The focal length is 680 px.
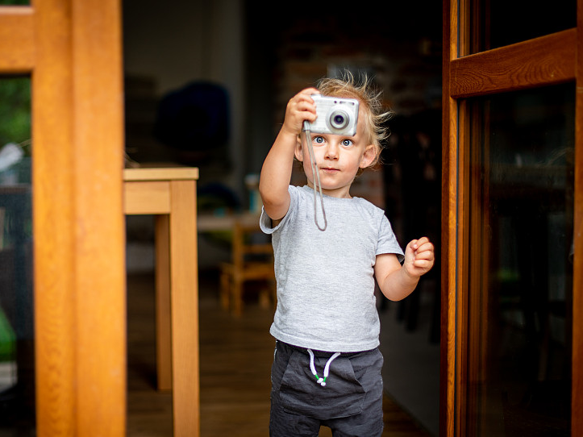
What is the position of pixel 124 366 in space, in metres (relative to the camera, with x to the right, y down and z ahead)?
(-0.28, 0.25, 1.13)

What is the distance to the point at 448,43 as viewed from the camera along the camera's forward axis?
54.0 inches

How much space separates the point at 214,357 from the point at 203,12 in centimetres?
391

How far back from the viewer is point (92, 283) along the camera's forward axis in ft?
3.63

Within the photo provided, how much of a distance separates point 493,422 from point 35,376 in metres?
0.85

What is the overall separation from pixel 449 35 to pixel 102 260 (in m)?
0.80

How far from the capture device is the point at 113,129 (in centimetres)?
109

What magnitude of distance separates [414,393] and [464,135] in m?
1.20

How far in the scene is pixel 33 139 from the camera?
1.10m

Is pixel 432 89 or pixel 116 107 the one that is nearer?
pixel 116 107

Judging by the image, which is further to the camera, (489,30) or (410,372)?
(410,372)

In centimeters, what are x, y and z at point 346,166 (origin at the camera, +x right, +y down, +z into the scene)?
(10, -10, 130)

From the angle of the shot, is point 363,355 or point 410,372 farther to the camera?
point 410,372

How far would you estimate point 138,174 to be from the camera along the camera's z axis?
162 centimetres

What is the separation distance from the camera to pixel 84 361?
1.11 metres

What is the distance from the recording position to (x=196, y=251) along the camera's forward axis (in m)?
1.67

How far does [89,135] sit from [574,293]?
0.80 m

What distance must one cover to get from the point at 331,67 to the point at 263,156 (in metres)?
1.01

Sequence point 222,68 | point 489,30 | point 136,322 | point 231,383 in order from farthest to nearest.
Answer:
point 222,68, point 136,322, point 231,383, point 489,30

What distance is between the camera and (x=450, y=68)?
4.48 feet

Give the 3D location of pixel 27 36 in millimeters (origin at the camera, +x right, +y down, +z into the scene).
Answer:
(-420, -289, 1073)

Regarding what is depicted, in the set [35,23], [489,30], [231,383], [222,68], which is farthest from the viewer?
[222,68]

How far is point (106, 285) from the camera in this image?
1111 mm
